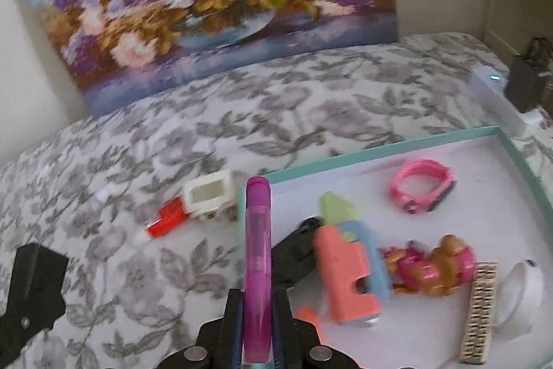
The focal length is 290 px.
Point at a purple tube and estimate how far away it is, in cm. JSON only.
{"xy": [257, 266], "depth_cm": 11.6}
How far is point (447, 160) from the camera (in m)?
0.25
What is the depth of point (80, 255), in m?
0.33
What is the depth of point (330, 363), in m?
0.07
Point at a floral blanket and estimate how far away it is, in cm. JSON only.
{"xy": [81, 193], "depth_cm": 38.9}
